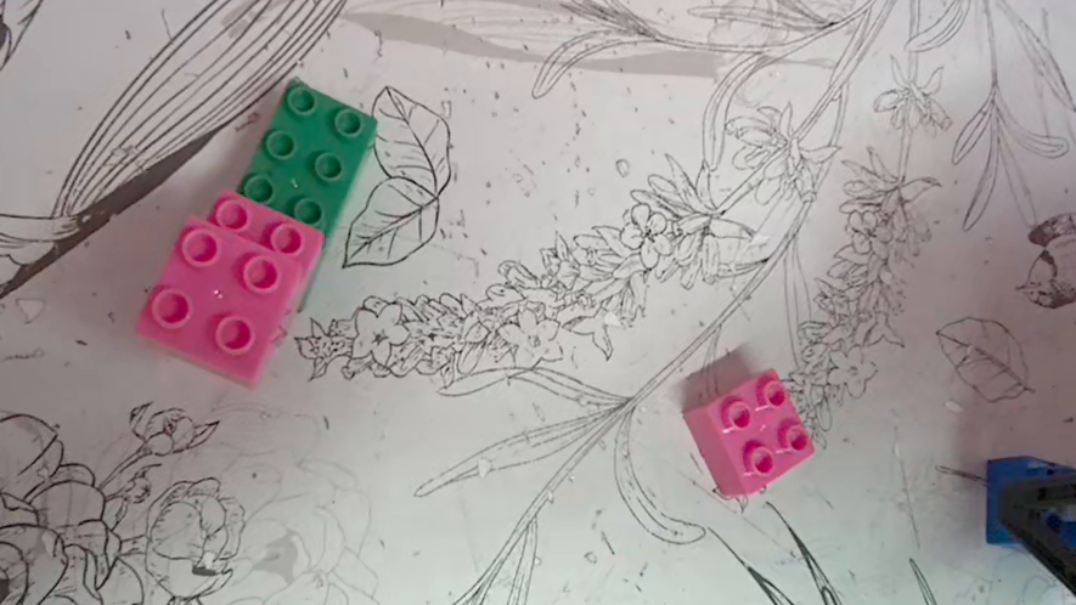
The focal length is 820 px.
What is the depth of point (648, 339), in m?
0.302
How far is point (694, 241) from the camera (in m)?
0.317
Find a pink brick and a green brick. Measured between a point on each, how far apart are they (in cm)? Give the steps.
Pink brick: at (750, 431), depth ≈ 28.4 cm
Green brick: at (321, 134), depth ≈ 26.6 cm
Gap in the image plane ≈ 17.1 cm
Depth gap = 28.4 - 26.6 = 1.8 cm
Distance = √(gap in the image plane² + depth gap²) = √(17.1² + 1.8²) = 17.2 cm
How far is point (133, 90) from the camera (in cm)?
27.2
